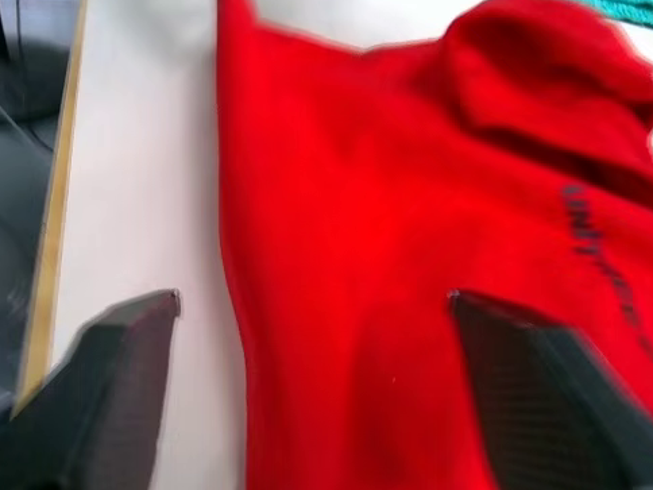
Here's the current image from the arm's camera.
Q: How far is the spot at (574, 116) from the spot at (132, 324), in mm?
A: 195 mm
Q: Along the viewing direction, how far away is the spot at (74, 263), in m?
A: 0.147 m
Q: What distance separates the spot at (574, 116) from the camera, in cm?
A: 21.2 cm
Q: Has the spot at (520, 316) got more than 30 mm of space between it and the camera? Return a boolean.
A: true
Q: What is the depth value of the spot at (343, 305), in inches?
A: 5.6 in
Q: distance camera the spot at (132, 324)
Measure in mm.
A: 75 mm
